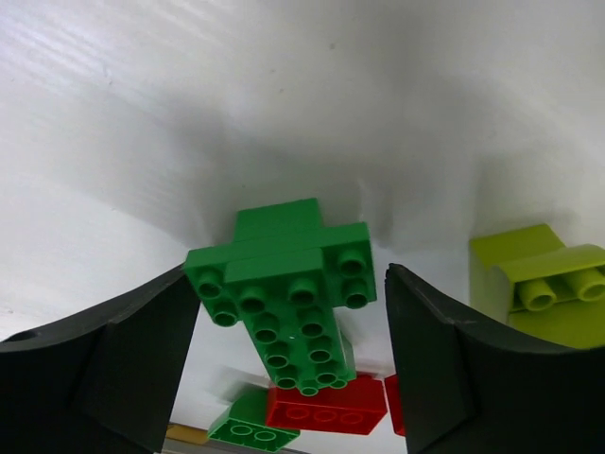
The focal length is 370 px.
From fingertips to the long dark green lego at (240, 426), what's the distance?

121 millimetres

